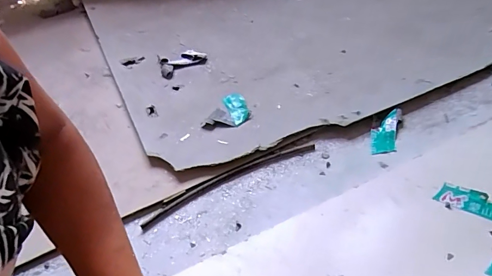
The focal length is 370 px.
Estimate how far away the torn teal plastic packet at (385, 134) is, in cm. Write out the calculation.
Endpoints: (393, 109), (385, 153)
Physical span ≈ 7.8 cm
Span in pixels = sqrt((393 - 385)^2 + (153 - 109)^2) = 45 px
Distance from the camera = focal length * physical span / span in pixels = 370 * 7.8 / 45 = 64.1 cm
